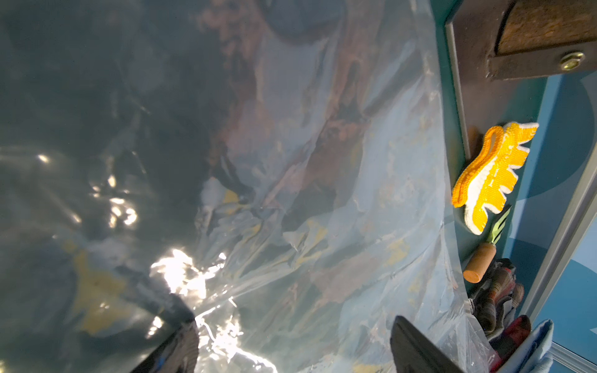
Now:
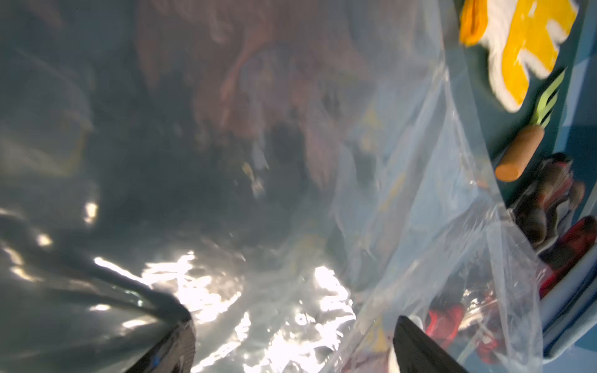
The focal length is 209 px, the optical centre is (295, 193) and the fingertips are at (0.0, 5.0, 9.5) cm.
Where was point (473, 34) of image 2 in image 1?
[458, 203]
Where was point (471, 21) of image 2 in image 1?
[458, 196]
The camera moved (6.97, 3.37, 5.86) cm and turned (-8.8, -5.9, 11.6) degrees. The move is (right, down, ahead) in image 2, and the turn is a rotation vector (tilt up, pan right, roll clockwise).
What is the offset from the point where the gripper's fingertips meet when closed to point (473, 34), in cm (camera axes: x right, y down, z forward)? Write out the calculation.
Match in image 1: (458, 203)
Lens distortion: small, but non-square pixels can throw off triangulation
Depth: about 12.3 cm
Right of the camera: about 10.5 cm
Down from the camera: about -8.8 cm
From the fingertips = (right, down, depth) - fingertips = (10.5, -8.8, 12.3) - (0.0, 5.0, 9.5) = (10.5, -13.8, 2.8) cm
Between the fingers? no
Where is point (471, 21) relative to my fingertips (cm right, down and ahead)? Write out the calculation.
Match in image 1: (458, 196)
Lens distortion: small, but non-square pixels can throw off triangulation
Depth: about 12.0 cm
Right of the camera: about 10.1 cm
Down from the camera: about -9.3 cm
From the fingertips = (right, down, depth) - fingertips = (10.1, -9.3, 12.0) - (0.0, 5.0, 9.5) = (10.1, -14.3, 2.5) cm
Between the fingers? no
